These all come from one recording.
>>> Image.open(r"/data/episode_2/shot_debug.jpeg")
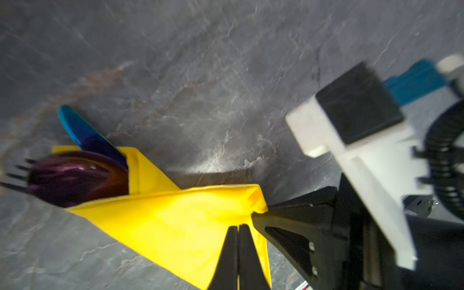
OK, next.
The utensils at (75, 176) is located 95 mm from the end effector's fingertips.
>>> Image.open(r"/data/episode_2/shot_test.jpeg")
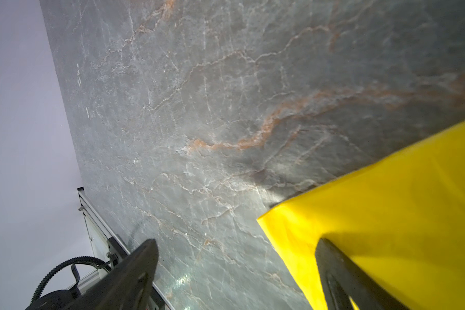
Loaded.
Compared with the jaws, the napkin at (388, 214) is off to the right.
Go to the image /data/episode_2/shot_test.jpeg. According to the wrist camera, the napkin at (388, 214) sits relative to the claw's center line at 32 mm up.
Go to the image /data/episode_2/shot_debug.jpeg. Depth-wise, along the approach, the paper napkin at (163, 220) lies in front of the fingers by 23 mm.
